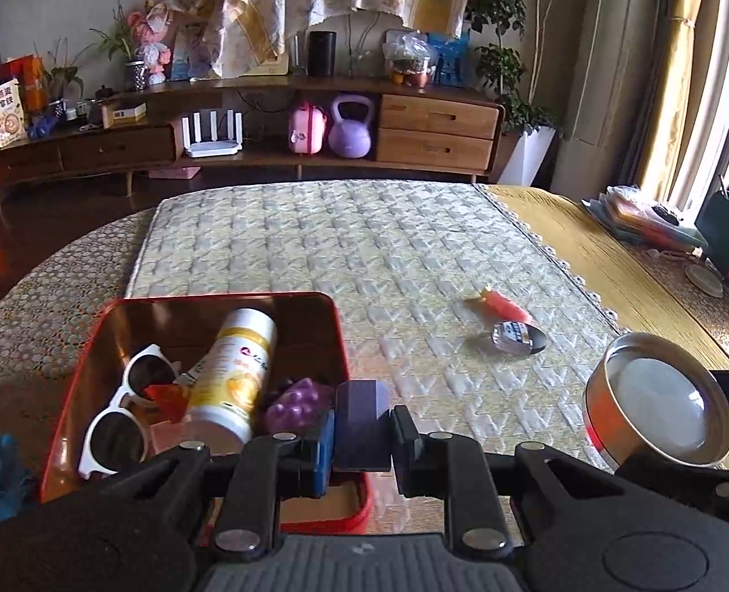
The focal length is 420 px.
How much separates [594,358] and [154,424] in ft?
1.286

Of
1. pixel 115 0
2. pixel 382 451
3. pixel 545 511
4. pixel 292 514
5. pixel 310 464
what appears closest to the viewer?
pixel 545 511

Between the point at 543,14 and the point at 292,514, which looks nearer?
the point at 292,514

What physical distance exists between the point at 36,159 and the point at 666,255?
7.311ft

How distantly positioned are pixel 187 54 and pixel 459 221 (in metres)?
1.661

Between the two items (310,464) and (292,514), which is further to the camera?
(292,514)

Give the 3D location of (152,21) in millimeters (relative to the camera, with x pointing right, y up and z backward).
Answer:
(-910, 1203, -1367)

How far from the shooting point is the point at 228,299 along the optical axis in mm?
302

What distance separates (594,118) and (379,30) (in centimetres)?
103.4

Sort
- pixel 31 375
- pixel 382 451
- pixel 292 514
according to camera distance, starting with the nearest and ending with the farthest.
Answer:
pixel 382 451
pixel 292 514
pixel 31 375

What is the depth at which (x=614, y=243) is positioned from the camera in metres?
0.591

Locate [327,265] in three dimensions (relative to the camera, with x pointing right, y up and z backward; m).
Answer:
(-0.041, 0.033, -0.457)

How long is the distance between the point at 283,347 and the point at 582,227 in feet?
1.762

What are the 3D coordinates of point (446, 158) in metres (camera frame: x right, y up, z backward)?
(0.341, 0.576, -1.680)

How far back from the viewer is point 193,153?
1.609 m

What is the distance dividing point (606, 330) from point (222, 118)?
175.5cm

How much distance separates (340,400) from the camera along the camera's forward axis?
0.487ft

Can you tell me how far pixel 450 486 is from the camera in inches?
2.97

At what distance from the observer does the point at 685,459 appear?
0.381 feet

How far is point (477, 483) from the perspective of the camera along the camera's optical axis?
7.5cm

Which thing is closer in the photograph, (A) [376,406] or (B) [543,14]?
(A) [376,406]

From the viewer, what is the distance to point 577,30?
1.466 metres

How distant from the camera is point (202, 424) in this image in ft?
0.737
